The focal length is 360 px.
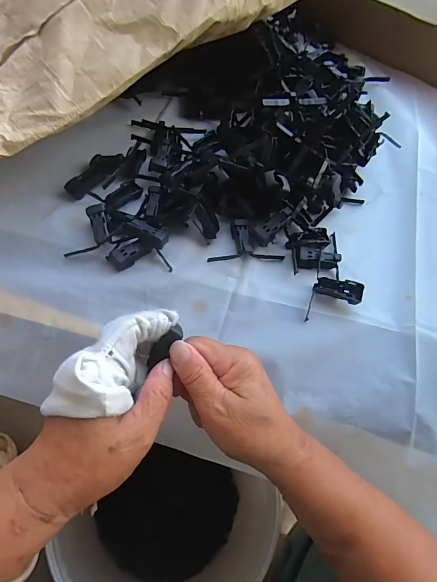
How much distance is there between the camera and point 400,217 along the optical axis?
1.417 feet

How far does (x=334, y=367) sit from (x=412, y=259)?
160mm

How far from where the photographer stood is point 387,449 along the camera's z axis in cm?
30.9

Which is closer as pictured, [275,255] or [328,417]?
[328,417]

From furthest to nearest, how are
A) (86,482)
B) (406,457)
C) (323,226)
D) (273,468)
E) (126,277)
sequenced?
1. (323,226)
2. (126,277)
3. (406,457)
4. (273,468)
5. (86,482)

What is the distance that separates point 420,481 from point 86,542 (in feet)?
1.709

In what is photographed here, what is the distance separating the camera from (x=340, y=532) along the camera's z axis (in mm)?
242

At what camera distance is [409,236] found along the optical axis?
0.416 m

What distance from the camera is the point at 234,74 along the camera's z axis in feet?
1.725

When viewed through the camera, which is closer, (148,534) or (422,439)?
(422,439)

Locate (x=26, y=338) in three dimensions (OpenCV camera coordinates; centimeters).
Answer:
(-18.3, 4.5, 34.3)

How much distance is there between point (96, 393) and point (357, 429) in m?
0.229

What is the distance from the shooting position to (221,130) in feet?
1.526

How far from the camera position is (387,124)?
516 millimetres

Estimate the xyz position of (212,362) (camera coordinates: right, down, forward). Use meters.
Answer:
(-0.005, 0.050, 0.254)

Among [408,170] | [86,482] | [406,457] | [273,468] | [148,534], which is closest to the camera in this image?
[86,482]

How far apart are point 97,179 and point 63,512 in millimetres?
344

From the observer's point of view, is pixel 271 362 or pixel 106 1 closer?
pixel 271 362

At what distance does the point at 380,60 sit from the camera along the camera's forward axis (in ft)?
2.015

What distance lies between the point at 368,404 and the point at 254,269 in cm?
17.0

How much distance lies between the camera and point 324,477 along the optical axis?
0.248 m

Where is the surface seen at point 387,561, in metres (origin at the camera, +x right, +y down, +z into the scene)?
(0.111, 0.178, 0.236)
